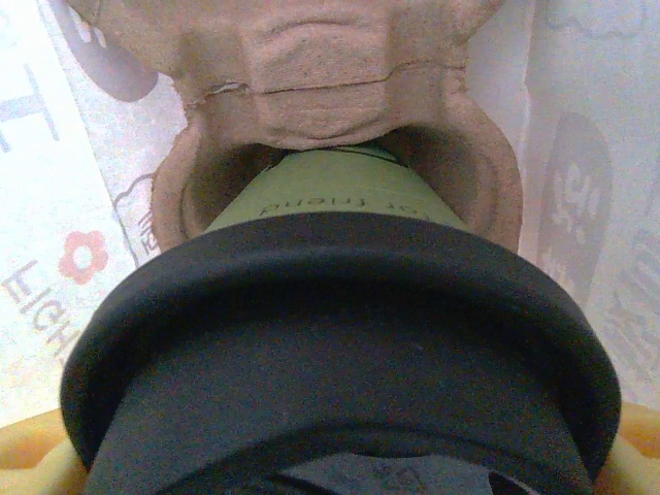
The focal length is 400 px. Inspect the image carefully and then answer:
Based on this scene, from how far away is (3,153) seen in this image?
145mm

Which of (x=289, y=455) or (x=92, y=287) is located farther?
(x=92, y=287)

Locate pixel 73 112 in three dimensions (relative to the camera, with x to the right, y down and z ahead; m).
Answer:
(-0.089, -0.046, 0.137)

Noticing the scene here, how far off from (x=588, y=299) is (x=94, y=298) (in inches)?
8.50

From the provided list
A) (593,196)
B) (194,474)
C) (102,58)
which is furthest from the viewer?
(593,196)

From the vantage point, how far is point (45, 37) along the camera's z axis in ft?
0.41

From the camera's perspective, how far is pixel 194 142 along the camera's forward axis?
113mm

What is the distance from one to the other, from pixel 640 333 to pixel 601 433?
0.15 metres

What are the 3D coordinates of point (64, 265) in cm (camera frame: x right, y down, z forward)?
(-11.4, 0.8, 16.9)

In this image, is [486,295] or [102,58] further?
[102,58]

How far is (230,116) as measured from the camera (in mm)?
115

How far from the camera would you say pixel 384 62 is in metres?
0.11

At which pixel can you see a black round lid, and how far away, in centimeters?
[340, 243], 5.4 centimeters

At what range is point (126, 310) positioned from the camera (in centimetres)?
5.8

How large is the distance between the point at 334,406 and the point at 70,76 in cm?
14.2

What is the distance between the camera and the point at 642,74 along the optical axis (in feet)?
0.41

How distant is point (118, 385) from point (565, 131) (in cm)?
14.8

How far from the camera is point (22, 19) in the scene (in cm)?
12.2

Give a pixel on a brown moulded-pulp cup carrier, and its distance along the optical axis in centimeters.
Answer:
(340, 62), 10.5 centimeters
